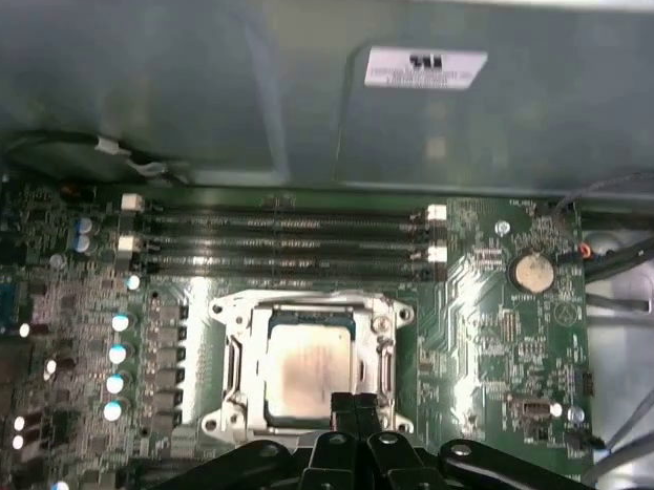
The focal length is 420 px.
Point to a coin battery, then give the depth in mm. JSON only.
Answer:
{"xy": [532, 272], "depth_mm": 211}

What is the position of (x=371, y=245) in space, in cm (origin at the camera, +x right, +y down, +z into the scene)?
(2.3, 0.0, 21.4)

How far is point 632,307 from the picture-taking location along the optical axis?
231 mm

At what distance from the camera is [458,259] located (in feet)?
0.71

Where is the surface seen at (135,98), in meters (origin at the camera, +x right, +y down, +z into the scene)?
(-0.063, -0.049, 0.137)

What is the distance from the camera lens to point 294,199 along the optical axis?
21.7cm

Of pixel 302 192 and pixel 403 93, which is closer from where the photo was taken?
pixel 403 93

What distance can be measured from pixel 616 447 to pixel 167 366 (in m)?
0.21

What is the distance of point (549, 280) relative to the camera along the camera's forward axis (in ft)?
0.69

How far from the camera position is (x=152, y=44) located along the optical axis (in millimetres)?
108

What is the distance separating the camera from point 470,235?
8.62 inches

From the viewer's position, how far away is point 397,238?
0.21m

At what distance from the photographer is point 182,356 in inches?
7.96

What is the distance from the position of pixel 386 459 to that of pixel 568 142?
130mm

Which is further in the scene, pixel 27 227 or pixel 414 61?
pixel 27 227

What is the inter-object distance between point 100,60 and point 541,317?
8.61 inches

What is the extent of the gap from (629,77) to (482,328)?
0.439ft

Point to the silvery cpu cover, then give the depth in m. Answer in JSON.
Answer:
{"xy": [309, 307], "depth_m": 0.207}
